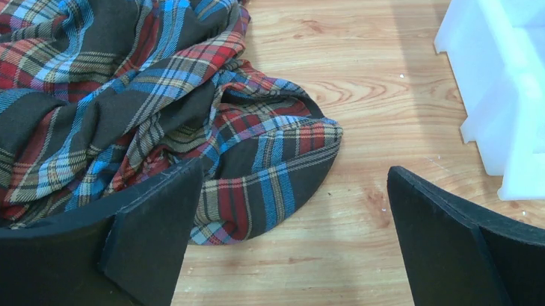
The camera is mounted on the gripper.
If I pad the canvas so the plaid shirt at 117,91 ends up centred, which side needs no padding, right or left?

Right

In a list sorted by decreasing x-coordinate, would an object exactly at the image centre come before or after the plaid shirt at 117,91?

Before

